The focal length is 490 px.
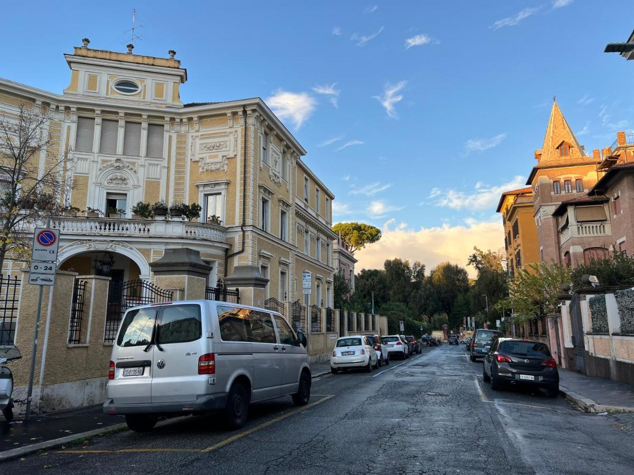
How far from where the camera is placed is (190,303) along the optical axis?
24.7 ft

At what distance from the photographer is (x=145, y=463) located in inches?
224

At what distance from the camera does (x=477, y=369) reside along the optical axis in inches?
858

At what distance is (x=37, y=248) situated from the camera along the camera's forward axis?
8734 mm

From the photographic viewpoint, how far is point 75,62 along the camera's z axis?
26.5m

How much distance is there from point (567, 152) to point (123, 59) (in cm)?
3765

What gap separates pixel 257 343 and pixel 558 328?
19008 mm

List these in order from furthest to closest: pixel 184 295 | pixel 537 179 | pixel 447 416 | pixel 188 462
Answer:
1. pixel 537 179
2. pixel 184 295
3. pixel 447 416
4. pixel 188 462

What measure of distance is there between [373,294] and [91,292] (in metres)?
57.4

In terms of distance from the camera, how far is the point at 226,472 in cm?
523

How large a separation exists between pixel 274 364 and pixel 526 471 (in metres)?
4.79

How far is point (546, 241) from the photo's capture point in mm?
41531

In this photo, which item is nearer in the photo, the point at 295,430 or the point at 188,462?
the point at 188,462

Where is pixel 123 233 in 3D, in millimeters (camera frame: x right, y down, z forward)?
(-8889, -182, 22328)

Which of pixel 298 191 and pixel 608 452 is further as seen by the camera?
pixel 298 191

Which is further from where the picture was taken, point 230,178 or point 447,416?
point 230,178

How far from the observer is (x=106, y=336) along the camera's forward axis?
1169 cm

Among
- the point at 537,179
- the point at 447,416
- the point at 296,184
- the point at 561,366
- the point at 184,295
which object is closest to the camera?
the point at 447,416

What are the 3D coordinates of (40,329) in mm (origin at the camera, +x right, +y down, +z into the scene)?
(-5180, 1727, 9109)

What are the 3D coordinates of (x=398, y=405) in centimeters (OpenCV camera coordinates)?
(171, 353, 1020)

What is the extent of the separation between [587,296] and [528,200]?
1394 inches

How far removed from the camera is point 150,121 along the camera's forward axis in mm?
27234

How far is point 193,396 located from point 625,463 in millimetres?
5687
